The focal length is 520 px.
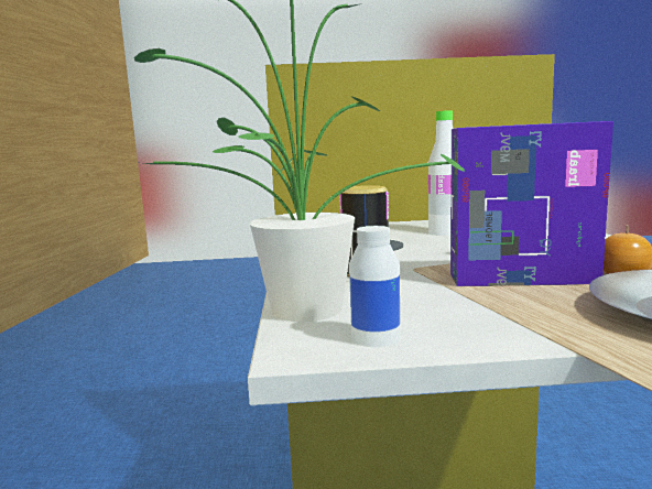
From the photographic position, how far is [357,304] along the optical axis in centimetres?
47.2

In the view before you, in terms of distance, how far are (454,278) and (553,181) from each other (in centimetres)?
16.7

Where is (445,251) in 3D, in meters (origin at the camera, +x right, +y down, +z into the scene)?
(0.197, 0.012, 0.847)

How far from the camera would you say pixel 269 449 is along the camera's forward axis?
1.905 meters

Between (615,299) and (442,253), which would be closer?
(615,299)

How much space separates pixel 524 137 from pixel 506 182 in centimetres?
5.5

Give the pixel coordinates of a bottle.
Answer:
(375, 290)

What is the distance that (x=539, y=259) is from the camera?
626mm

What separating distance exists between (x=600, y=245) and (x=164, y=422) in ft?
6.421

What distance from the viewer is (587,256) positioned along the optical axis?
620 millimetres

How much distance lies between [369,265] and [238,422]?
1.834 meters

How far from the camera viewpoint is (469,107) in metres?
1.123

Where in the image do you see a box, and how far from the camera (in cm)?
[530,204], 61.4 cm

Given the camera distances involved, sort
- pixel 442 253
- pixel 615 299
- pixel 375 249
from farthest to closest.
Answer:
pixel 442 253
pixel 615 299
pixel 375 249

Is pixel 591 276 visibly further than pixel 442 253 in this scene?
No

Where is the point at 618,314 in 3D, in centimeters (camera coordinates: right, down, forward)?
(29.9, 7.1, 52.3)

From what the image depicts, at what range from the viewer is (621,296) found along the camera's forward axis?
548 millimetres

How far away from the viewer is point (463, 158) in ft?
2.005

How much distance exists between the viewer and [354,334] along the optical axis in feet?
1.589
